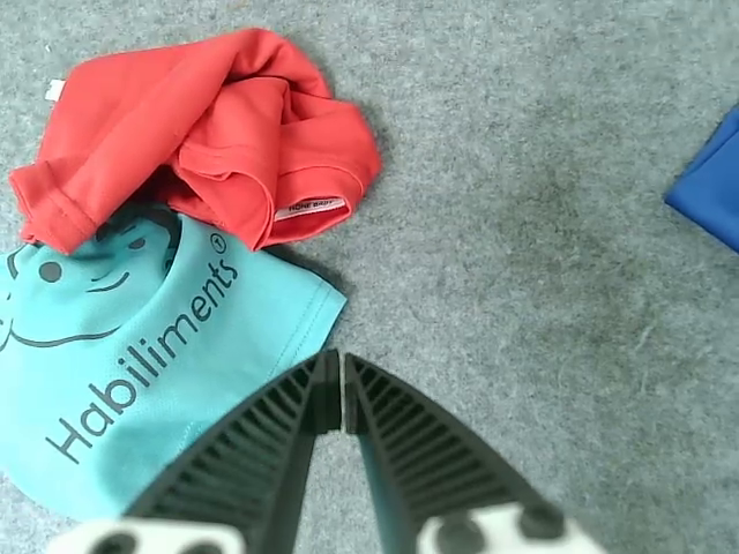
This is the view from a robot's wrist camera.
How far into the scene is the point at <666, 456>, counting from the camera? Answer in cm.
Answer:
27.2 cm.
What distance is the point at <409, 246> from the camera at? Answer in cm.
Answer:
30.4 cm.
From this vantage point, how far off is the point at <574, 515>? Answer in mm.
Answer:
274 mm.
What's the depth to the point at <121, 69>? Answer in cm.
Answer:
32.2 cm.
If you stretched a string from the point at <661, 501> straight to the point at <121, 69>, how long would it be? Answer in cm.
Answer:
39.2 cm.
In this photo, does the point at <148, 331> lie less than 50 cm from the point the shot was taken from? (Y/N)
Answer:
Y.
